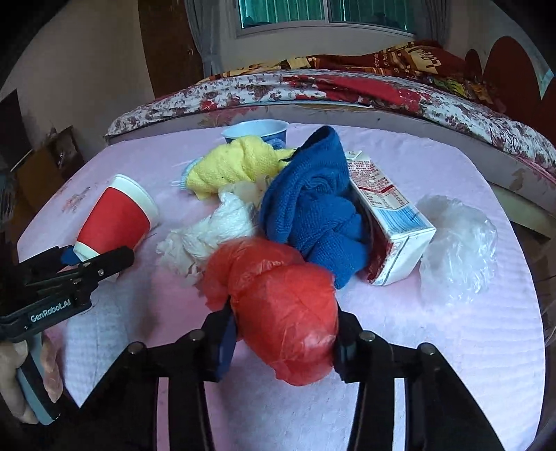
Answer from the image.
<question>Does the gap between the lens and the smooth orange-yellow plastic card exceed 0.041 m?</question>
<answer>not in view</answer>
<question>Does the blue cloth sit beyond the 0.06 m mark from the camera?</question>
<answer>yes</answer>
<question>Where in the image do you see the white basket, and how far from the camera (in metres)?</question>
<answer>no white basket visible</answer>
<question>Distance of pixel (262, 216) from the lens?</question>
<answer>0.119 m</answer>
<question>Judging by depth only, is the crumpled red plastic bag nearer to the viewer than pixel (169, 255)?</question>
<answer>yes</answer>
<question>Does pixel (119, 325) or pixel (435, 245) sit farther from the camera?</question>
<answer>pixel (119, 325)</answer>
<question>Is a yellow cloth in the frame?</question>
<answer>yes</answer>
